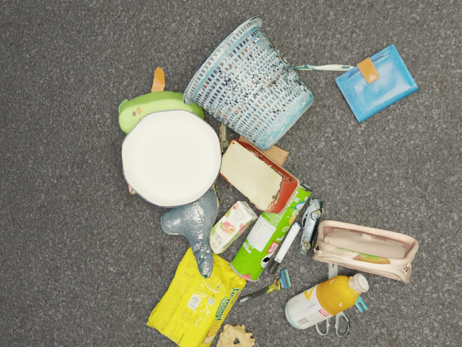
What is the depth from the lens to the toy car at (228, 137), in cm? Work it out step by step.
Opposite edges: (223, 122), (223, 152)
Physical span across the line of sight ≈ 6.8 cm
Span in pixels = 152 - 122 = 30 px
Focal length ≈ 440 px
Distance = focal length · physical span / span in pixels = 440 · 6.8 / 30 = 99.7 cm
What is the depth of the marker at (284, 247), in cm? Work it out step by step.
Opposite edges: (299, 222), (269, 273)
Physical span across the line of sight ≈ 12.8 cm
Span in pixels = √((299 - 269)² + (273 - 222)²) = 59 px
Distance = focal length · physical span / span in pixels = 440 · 12.8 / 59 = 95.5 cm
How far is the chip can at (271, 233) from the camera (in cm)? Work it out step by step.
Opposite edges: (301, 184), (242, 277)
Physical span across the line of sight ≈ 23.6 cm
Span in pixels = √((301 - 242)² + (277 - 184)²) = 110 px
Distance = focal length · physical span / span in pixels = 440 · 23.6 / 110 = 94.4 cm
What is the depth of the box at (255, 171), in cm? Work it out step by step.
Opposite edges: (223, 153), (288, 203)
Physical span across the line of sight ≈ 16.7 cm
Span in pixels = √((288 - 223)² + (203 - 153)²) = 82 px
Distance = focal length · physical span / span in pixels = 440 · 16.7 / 82 = 89.6 cm
